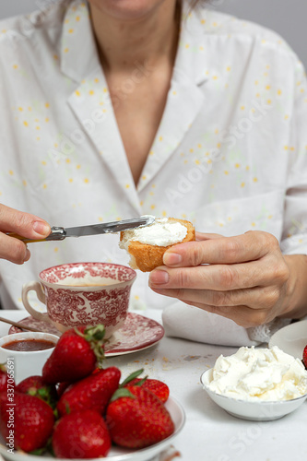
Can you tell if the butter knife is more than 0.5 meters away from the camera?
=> yes
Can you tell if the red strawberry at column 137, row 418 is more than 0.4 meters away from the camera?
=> yes
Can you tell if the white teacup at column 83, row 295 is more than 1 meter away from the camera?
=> no
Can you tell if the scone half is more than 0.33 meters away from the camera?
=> yes
